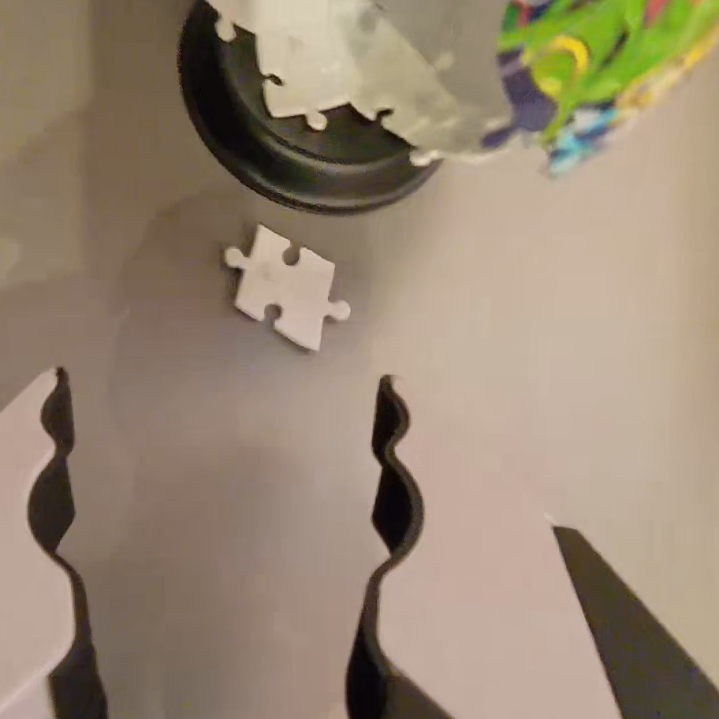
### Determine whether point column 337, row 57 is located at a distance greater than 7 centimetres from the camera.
yes

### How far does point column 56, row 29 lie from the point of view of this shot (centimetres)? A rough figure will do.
Around 19 centimetres.

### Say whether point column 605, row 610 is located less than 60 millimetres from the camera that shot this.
no

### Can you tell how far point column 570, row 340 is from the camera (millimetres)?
Maybe 225 millimetres.

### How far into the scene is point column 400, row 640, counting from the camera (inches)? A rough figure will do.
Close to 3 inches.

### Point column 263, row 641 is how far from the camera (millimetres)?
Point column 263, row 641 sits about 165 millimetres away.

